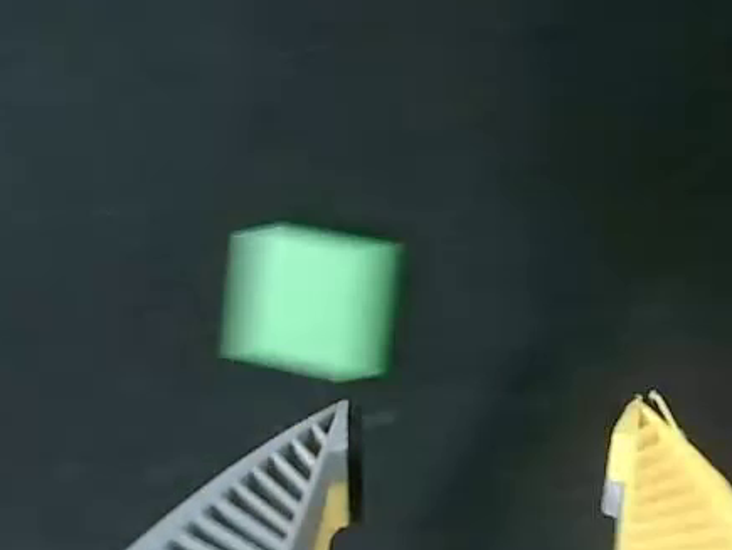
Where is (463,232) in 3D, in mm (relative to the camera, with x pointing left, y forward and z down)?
(-24, 186, -10)

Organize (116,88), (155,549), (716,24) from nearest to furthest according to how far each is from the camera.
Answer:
(155,549)
(716,24)
(116,88)

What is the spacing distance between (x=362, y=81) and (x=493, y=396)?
84mm

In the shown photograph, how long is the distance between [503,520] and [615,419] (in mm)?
38

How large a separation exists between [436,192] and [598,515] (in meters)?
0.088

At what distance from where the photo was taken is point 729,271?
0.171 m

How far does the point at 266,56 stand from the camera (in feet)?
0.646

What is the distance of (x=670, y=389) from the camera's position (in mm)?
176

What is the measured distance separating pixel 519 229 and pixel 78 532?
0.496 feet

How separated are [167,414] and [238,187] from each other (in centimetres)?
6.5

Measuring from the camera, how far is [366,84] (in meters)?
0.190

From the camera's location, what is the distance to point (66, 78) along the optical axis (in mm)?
212

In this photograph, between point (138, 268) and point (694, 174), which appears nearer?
point (694, 174)

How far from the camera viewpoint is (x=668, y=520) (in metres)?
0.096

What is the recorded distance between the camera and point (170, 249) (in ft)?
0.679

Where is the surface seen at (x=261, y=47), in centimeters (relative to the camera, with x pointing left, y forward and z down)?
(2.6, 19.7, -5.7)

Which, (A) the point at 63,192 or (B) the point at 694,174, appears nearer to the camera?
(B) the point at 694,174

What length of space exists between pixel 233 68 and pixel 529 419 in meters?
0.116

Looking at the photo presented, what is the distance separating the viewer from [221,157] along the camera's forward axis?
7.93 inches

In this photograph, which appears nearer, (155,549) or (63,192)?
(155,549)

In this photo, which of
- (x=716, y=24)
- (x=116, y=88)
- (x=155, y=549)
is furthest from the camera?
(x=116, y=88)

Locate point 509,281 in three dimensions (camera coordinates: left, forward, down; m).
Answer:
(-0.035, 0.184, 0.002)

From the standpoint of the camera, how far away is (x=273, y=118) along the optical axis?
0.647 feet
